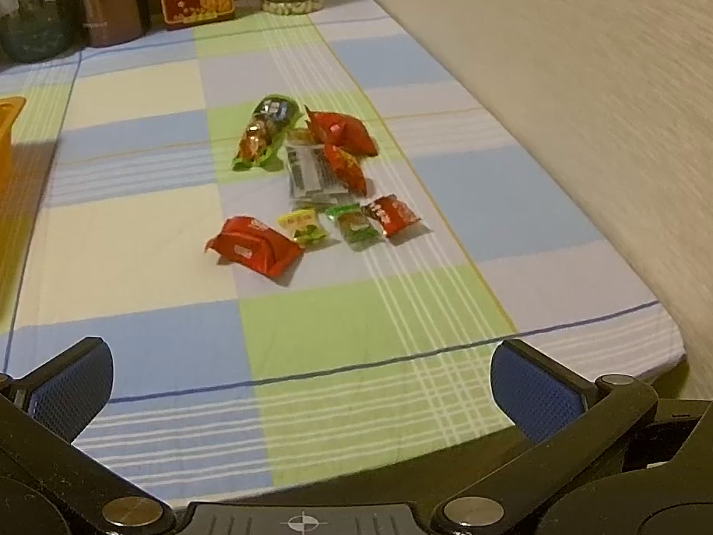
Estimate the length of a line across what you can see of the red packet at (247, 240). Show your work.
True span ≈ 5.7 cm
Edges: (221, 229), (292, 261)
Span in pixels = √((292 - 221)² + (261 - 229)²) = 78 px
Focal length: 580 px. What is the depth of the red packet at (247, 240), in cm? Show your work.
Depth = focal length · true span / span in pixels = 580 · 5.7 / 78 = 42.4 cm
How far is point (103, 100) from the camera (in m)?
0.665
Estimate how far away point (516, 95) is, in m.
0.540
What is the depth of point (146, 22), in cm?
82.9
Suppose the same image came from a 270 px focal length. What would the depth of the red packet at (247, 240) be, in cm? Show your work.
Depth = focal length · true span / span in pixels = 270 · 5.7 / 78 = 19.7 cm
